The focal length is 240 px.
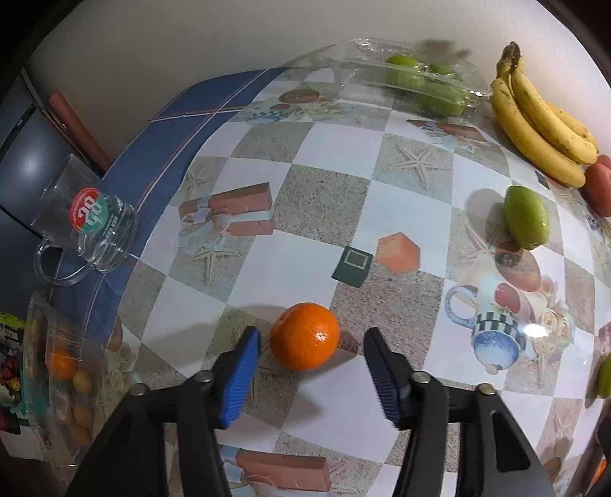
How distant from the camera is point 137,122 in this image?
49.4 cm

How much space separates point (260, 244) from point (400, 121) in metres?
0.19

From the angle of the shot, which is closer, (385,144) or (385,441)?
(385,441)

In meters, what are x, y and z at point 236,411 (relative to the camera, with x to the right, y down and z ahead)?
(-0.026, 0.050, 0.069)

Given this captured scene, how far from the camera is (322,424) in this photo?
4.60 inches

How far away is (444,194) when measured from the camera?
0.16m

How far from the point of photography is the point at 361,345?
13.1 centimetres

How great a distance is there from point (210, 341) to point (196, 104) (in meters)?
0.38

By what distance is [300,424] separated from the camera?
11.8 centimetres

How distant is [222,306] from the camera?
0.15 m

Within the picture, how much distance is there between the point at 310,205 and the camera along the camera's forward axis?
6.69 inches

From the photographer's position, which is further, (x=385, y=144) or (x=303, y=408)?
(x=385, y=144)

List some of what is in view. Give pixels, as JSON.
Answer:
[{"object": "mug", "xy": [91, 226]}]

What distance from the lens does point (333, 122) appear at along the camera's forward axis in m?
0.20

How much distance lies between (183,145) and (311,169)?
0.642ft

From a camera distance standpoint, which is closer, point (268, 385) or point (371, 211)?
point (268, 385)

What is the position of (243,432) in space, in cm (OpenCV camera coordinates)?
(-4.3, 10.5, 12.0)

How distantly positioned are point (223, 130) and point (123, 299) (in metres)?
0.21
